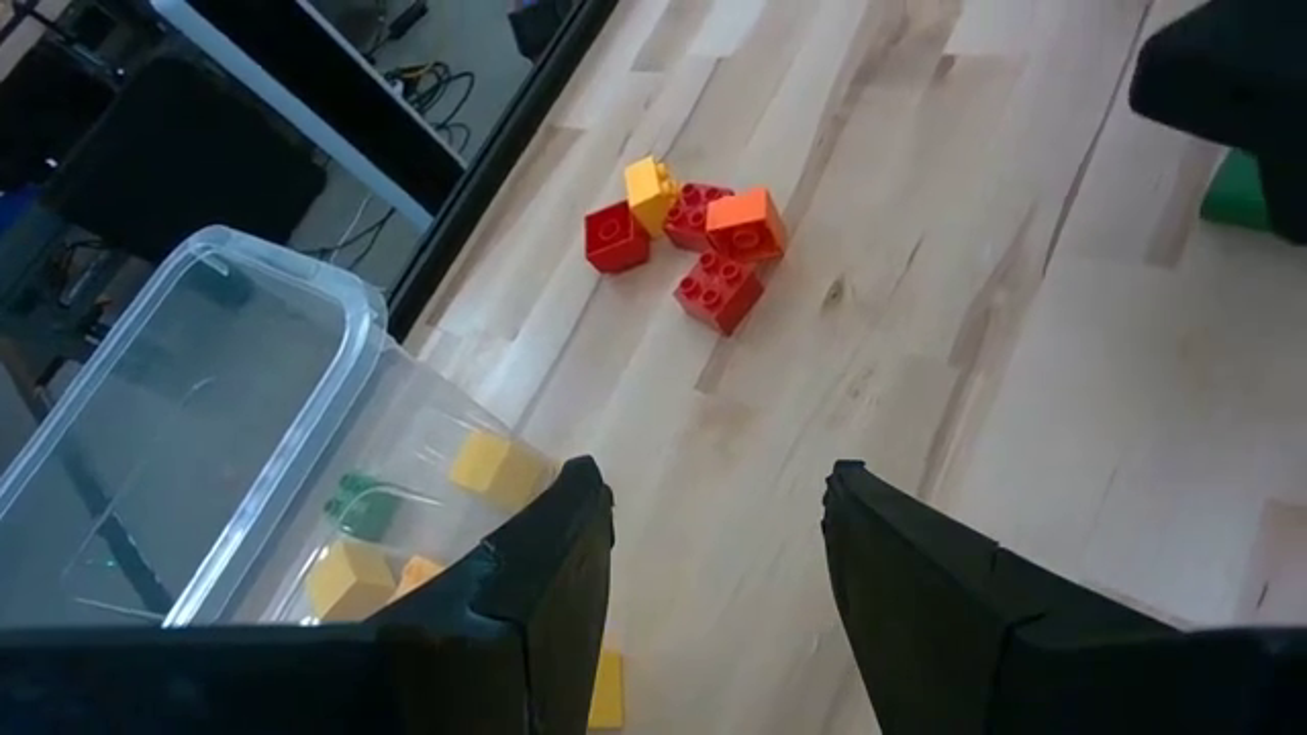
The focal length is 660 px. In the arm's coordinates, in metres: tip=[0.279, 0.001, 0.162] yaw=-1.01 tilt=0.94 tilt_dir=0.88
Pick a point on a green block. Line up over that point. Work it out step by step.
Green block: pixel (1232, 203)
Spot straight below the gripper: (876, 637)
Offset right in the picture ≈ 0.161 m
Offset up in the picture ≈ 0.145 m
Picture right, in the arm's axes = (cos(yaw), sin(yaw)) = (cos(-1.01), sin(-1.01)) = (0.532, -0.847)
Picture up, in the arm's axes = (-sin(yaw), cos(yaw)) = (0.847, 0.532)
Move = offset right · picture right + offset up · picture up = 0.161 · (0.532, -0.847) + 0.145 · (0.847, 0.532) = (0.208, -0.059) m
Target = tip + move = (0.279, 0.001) + (0.208, -0.059) = (0.487, -0.058) m
Distance to move = √(0.208² + (-0.059)²) = 0.216 m
Lined up before the move (within 0.02 m)? 0.216 ≥ 0.02, so no
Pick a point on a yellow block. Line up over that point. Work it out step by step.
Yellow block: pixel (650, 186)
Spot straight below the gripper: (876, 637)
Offset right in the picture ≈ -0.078 m
Offset up in the picture ≈ 0.235 m
Picture right, in the arm's axes = (cos(yaw), sin(yaw)) = (cos(-1.01), sin(-1.01)) = (0.532, -0.847)
Picture up, in the arm's axes = (-sin(yaw), cos(yaw)) = (0.847, 0.532)
Move = offset right · picture right + offset up · picture up = -0.078 · (0.532, -0.847) + 0.235 · (0.847, 0.532) = (0.158, 0.191) m
Target = tip + move = (0.279, 0.001) + (0.158, 0.191) = (0.437, 0.192) m
Distance to move = √(0.158² + 0.191²) = 0.248 m
Lined up before the move (within 0.02 m)? 0.248 ≥ 0.02, so no
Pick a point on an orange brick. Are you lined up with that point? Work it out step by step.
Orange brick: pixel (746, 227)
Spot straight below the gripper: (876, 637)
Offset right in the picture ≈ -0.028 m
Offset up in the picture ≈ 0.191 m
Picture right, in the arm's axes = (cos(yaw), sin(yaw)) = (cos(-1.01), sin(-1.01)) = (0.532, -0.847)
Picture up, in the arm's axes = (-sin(yaw), cos(yaw)) = (0.847, 0.532)
Move = offset right · picture right + offset up · picture up = -0.028 · (0.532, -0.847) + 0.191 · (0.847, 0.532) = (0.147, 0.125) m
Target = tip + move = (0.279, 0.001) + (0.147, 0.125) = (0.426, 0.126) m
Distance to move = √(0.147² + 0.125²) = 0.193 m
Lined up (within 0.02 m)? 0.193 ≥ 0.02, so no
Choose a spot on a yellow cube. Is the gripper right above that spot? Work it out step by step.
Yellow cube: pixel (501, 470)
Spot straight below the gripper: (876, 637)
Offset right in the picture ≈ -0.164 m
Offset up in the picture ≈ 0.085 m
Picture right, in the arm's axes = (cos(yaw), sin(yaw)) = (cos(-1.01), sin(-1.01)) = (0.532, -0.847)
Picture up, in the arm's axes = (-sin(yaw), cos(yaw)) = (0.847, 0.532)
Move = offset right · picture right + offset up · picture up = -0.164 · (0.532, -0.847) + 0.085 · (0.847, 0.532) = (-0.015, 0.184) m
Target = tip + move = (0.279, 0.001) + (-0.015, 0.184) = (0.264, 0.185) m
Distance to move = √((-0.015)² + 0.184²) = 0.185 m
Lined up (within 0.02 m)? 0.185 ≥ 0.02, so no
